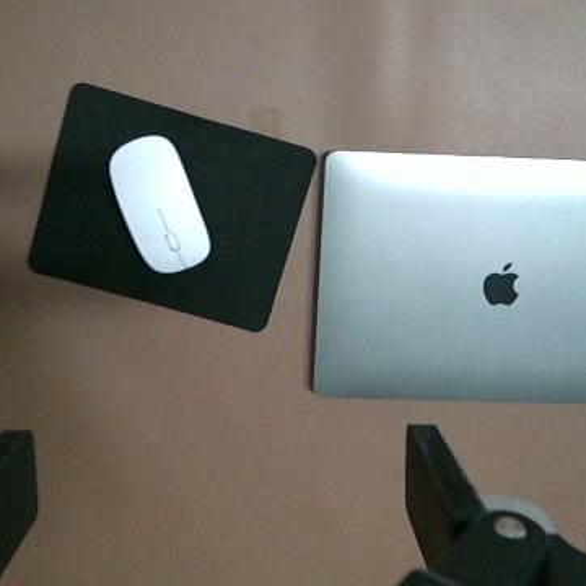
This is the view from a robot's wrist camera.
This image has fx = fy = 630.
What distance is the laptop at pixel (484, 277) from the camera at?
I'd say 0.528 meters.
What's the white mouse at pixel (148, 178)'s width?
0.057 meters or so.
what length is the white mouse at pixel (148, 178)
0.111 meters or so.
